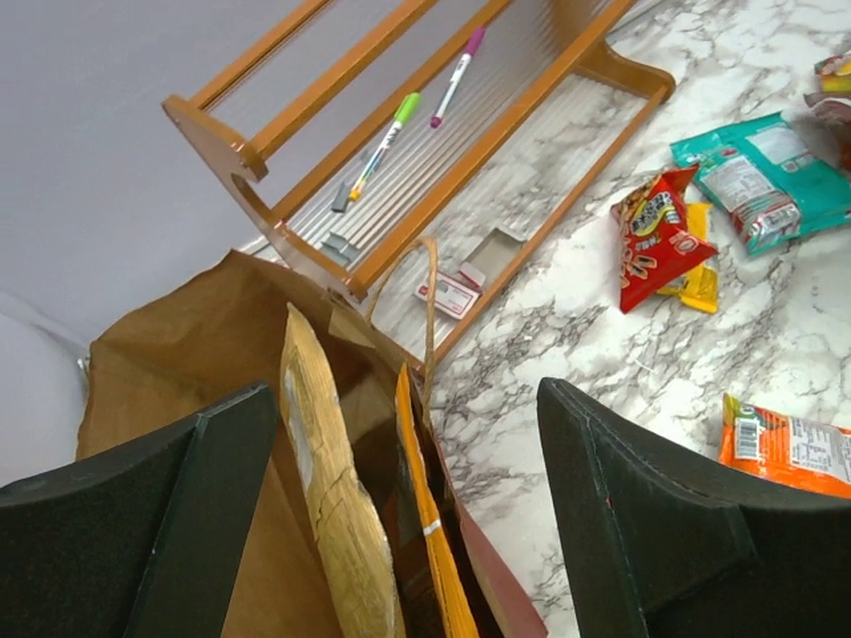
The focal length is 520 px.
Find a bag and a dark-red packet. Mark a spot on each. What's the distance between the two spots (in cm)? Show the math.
Bag: at (208, 339), depth ~ 38.7 cm
Dark-red packet: at (660, 251), depth ~ 49.7 cm
Gap in the image plane ~ 39.4 cm
Depth gap = 49.7 - 38.7 = 11.0 cm
Straight-line distance = sqrt(gap in the image plane**2 + depth gap**2) = sqrt(39.4**2 + 11.0**2) = 40.9 cm
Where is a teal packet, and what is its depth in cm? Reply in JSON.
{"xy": [761, 173], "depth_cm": 55.4}
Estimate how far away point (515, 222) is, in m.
0.637
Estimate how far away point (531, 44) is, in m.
0.567
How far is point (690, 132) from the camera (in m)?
0.641
